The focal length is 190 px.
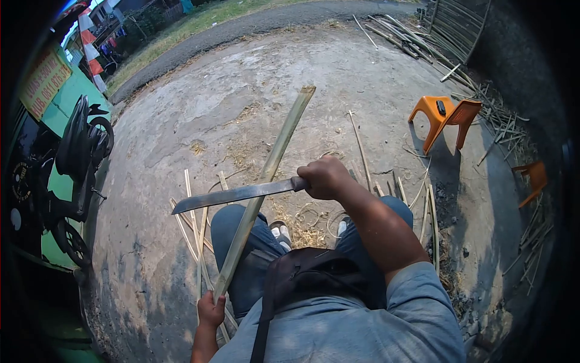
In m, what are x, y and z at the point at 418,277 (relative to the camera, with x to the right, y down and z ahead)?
(0.232, 0.168, 0.247)

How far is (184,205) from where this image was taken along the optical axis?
34.3 cm

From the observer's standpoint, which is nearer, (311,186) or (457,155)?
(311,186)

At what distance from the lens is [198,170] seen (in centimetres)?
97.7

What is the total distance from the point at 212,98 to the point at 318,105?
0.823 m

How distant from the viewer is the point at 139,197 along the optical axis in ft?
3.056

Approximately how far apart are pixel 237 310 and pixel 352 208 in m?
0.408

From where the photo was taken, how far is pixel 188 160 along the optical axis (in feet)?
3.328

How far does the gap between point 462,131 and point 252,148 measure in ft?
4.252

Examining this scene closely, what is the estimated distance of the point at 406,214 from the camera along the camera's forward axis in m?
0.414

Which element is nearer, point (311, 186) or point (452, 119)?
point (311, 186)

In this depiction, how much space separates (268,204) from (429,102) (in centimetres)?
107.5

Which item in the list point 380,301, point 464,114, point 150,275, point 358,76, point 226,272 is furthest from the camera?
point 358,76

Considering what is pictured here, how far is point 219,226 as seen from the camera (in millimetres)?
453

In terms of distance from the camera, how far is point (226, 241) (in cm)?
43.1

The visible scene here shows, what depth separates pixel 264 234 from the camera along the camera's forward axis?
47.6 centimetres

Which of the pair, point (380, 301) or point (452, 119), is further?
point (452, 119)

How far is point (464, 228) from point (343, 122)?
0.986 meters

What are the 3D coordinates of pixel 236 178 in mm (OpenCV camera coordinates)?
(-282, -33, 929)

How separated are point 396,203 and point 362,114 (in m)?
0.790

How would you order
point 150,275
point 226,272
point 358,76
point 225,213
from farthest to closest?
point 358,76
point 150,275
point 225,213
point 226,272

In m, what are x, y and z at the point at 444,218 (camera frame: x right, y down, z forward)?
(0.842, 0.184, 0.748)

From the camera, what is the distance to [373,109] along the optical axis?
1.031 metres
